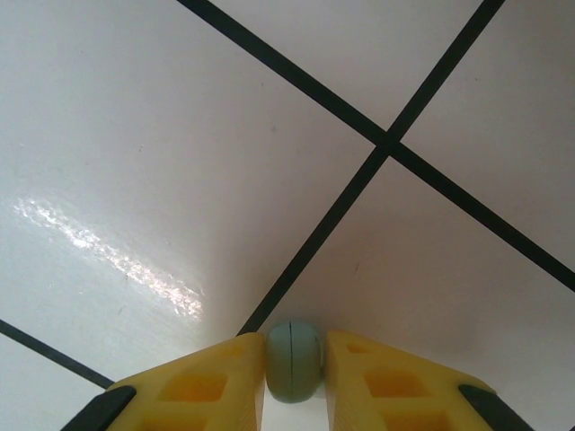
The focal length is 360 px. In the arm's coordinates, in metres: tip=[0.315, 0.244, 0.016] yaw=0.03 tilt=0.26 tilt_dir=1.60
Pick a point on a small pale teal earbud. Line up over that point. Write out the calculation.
Small pale teal earbud: at (292, 343)
Where the gripper would land: (295, 350)
Error right in the picture ~ -0.001 m
Error up in the picture ~ 0.003 m
Picture right, in the arm's axes = (cos(yaw), sin(yaw)) = (cos(0.03), sin(0.03)) = (1.000, 0.030)
Picture up, in the arm's axes = (-sin(yaw), cos(yaw)) = (-0.030, 1.000)
Move = error right * picture right + error up * picture up = -0.001 * (1.000, 0.030) + 0.003 * (-0.030, 1.000) = (-0.001, 0.003) m
Goal = tip + move = (0.315, 0.244) + (-0.001, 0.003) = (0.314, 0.247) m
Length of the move = sqrt((-0.001)**2 + 0.003**2) = 0.003 m
Lined up already (within 0.02 m)? 0.003 < 0.02, so yes
